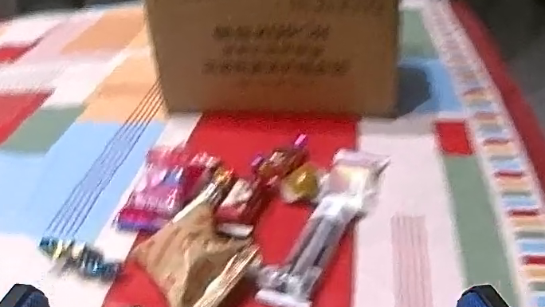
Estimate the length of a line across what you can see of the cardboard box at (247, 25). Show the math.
Physical span ≈ 23.1 cm
Edge pixels: (148, 25), (398, 25)
Span in the image = 398 - 148 = 250 px
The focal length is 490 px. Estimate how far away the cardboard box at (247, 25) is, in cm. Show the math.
Distance = focal length * physical span / span in the image = 490 * 23.1 / 250 = 45.3 cm
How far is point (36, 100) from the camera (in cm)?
57.8
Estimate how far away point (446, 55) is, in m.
0.583
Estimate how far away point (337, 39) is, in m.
0.424
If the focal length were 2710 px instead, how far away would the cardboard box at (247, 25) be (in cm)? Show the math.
Distance = focal length * physical span / span in the image = 2710 * 23.1 / 250 = 250.4 cm
